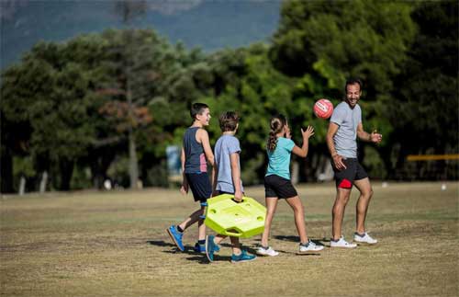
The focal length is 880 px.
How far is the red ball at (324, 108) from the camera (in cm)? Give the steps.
Edge pixels: (313, 108), (333, 108)
True size ~ 31.3 cm
Size in the image = 333 - 313 = 20 px
Distance = focal length * true size / size in the image = 880 * 31.3 / 20 = 1377.2 cm
